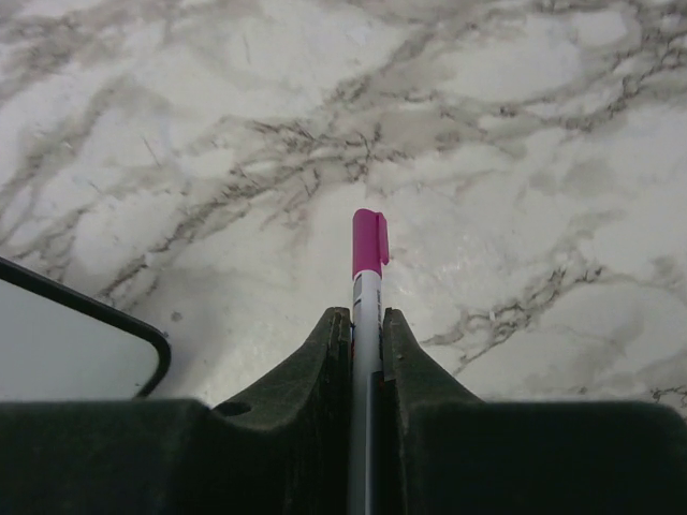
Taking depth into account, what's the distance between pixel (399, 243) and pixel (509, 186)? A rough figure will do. Approximately 0.07 m.
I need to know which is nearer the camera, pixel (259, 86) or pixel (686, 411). Pixel (686, 411) is closer.
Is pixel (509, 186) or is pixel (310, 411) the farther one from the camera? I'd go with pixel (509, 186).
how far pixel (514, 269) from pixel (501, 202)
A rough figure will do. My estimate is 0.04 m.
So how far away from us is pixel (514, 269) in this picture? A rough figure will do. Roughly 0.24 m.
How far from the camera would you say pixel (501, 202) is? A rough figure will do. 0.24 m.
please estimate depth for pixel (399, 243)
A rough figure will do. Close to 0.25 m.
